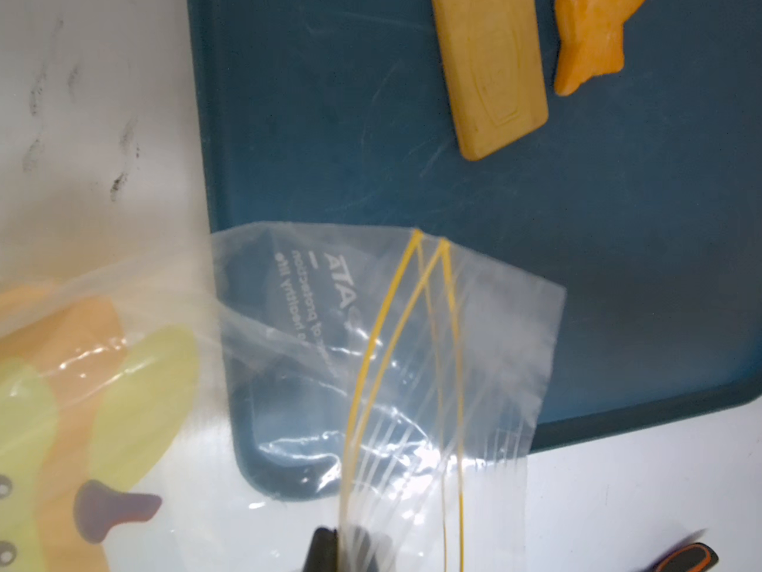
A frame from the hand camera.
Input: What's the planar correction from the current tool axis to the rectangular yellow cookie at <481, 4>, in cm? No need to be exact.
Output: right 5 cm and up 12 cm
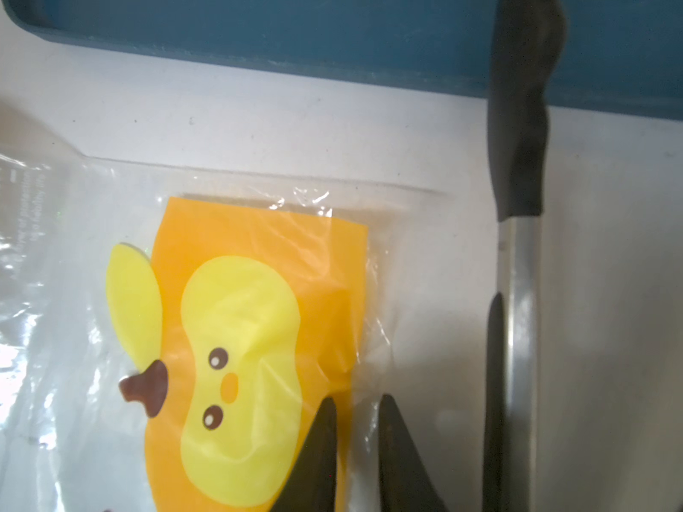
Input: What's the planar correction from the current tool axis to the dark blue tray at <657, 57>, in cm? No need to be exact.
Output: right 10 cm and up 10 cm
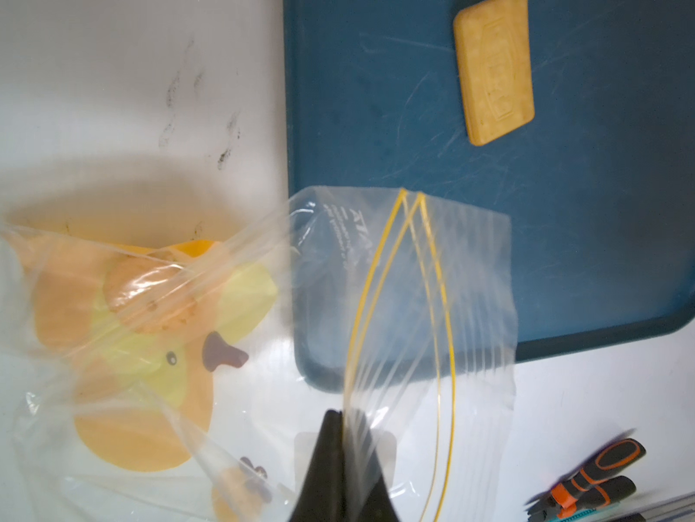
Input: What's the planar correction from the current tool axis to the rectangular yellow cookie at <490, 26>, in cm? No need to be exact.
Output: right 7 cm and up 12 cm
